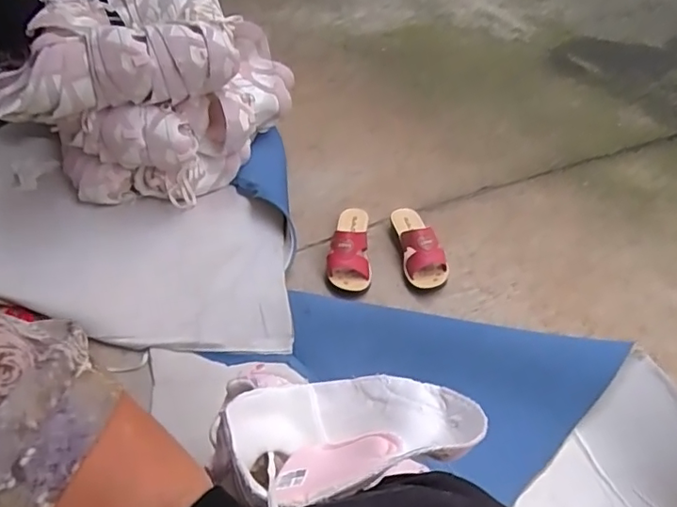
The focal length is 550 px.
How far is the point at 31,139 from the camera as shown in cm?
130.1

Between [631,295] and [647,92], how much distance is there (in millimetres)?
873

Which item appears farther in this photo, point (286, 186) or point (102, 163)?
point (286, 186)

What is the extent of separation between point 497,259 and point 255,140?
2.001 feet

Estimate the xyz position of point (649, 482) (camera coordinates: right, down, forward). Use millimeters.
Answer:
(442, 325, 773)

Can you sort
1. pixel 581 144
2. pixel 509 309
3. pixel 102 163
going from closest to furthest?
pixel 509 309
pixel 102 163
pixel 581 144

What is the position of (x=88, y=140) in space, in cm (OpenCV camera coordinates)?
(-49.9, -22.6, 110.9)

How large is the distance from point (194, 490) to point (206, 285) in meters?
0.84

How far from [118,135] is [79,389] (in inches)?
35.83

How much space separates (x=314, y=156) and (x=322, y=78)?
41.0cm

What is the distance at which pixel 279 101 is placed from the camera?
4.110 feet

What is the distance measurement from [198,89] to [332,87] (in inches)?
24.25

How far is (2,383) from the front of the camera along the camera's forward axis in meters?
0.24

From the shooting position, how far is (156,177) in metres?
1.17

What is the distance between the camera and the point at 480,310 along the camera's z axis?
1.03 metres

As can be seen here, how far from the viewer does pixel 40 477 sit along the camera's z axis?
0.24m

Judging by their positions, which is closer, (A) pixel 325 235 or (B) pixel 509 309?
(B) pixel 509 309

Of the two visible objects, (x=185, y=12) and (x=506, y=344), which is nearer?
(x=506, y=344)

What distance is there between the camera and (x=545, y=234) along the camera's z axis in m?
1.15

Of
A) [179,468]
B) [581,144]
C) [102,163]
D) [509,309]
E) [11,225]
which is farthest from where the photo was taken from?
[581,144]

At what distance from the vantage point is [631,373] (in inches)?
33.91

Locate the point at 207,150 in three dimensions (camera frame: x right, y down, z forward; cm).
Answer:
(-28.4, -22.3, 119.8)

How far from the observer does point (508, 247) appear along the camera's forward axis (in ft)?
3.73
